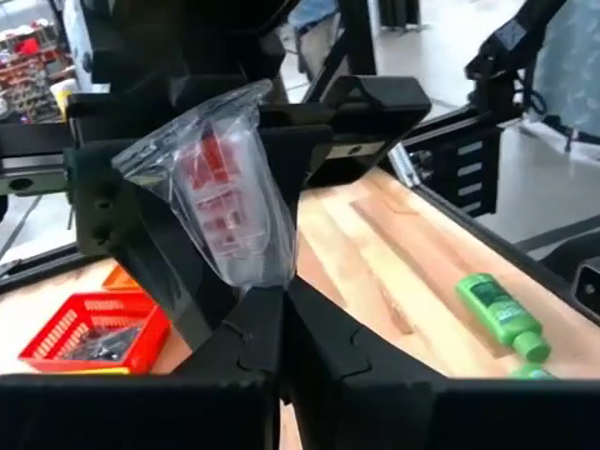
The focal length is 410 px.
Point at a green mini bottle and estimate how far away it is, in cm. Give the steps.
Location: (513, 325)
Opposite edges: (490, 332), (519, 303)
Span in pixels = √((519 - 490)² + (332 - 303)²) = 41 px
Real span ≈ 3.8 cm
Depth = focal length · real span / span in pixels = 410 · 3.8 / 41 = 38.0 cm
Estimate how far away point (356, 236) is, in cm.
58.0
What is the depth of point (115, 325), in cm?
55.0
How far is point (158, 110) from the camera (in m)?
0.118
